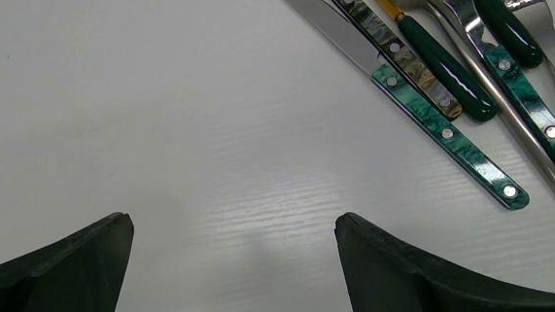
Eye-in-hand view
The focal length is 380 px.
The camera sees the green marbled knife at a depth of 249 mm.
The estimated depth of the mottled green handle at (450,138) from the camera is 223 mm.
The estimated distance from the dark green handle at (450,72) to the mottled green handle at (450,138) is 40 mm.
